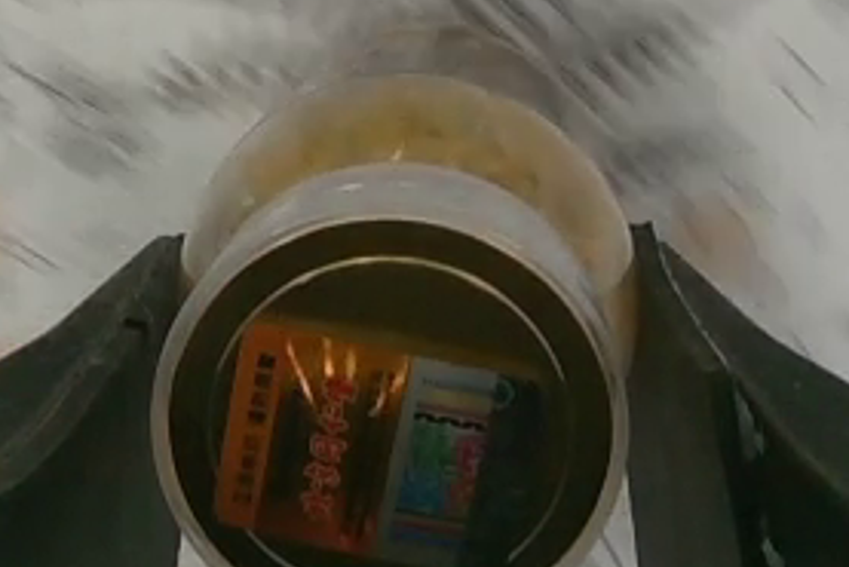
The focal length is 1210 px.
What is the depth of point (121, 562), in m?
0.09
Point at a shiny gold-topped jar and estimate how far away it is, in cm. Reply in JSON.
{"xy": [396, 427], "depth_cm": 9.8}
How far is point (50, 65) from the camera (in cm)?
19.6
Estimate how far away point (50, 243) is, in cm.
20.0
